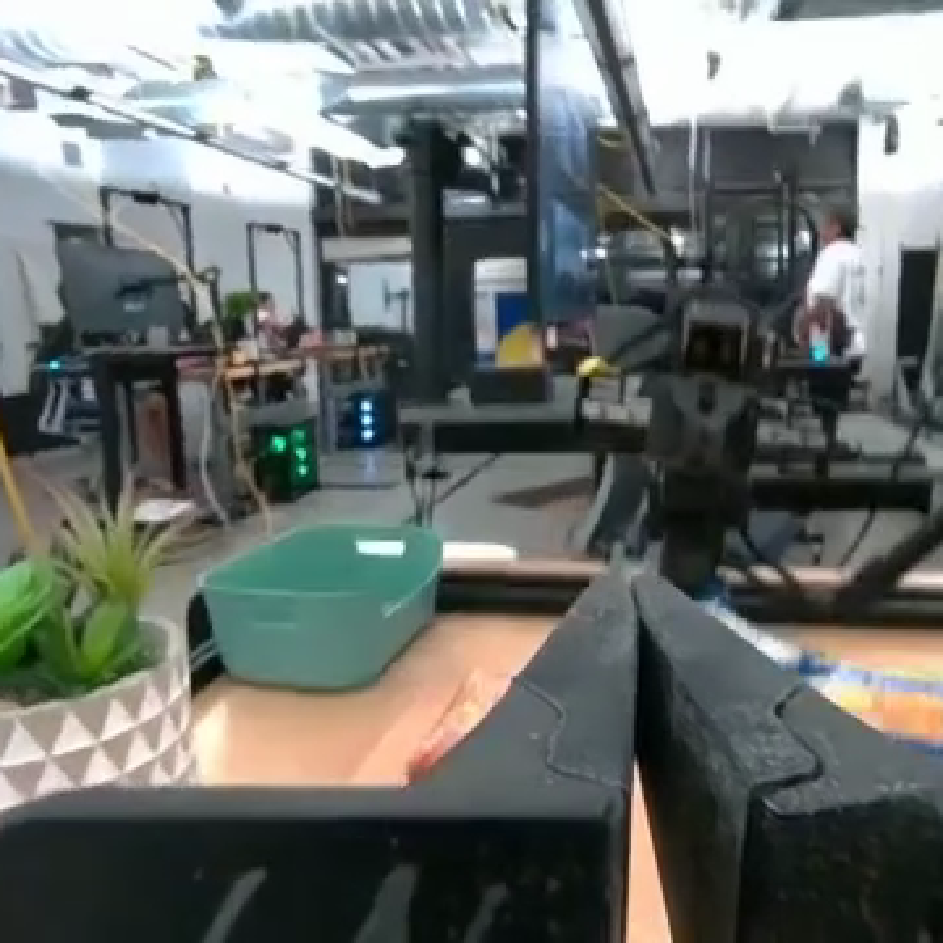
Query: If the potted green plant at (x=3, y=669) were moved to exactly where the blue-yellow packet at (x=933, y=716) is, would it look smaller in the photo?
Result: Yes.
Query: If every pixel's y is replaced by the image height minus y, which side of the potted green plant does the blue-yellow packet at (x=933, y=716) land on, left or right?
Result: Right.
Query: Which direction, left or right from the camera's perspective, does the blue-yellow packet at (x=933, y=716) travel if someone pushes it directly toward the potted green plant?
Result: Left.
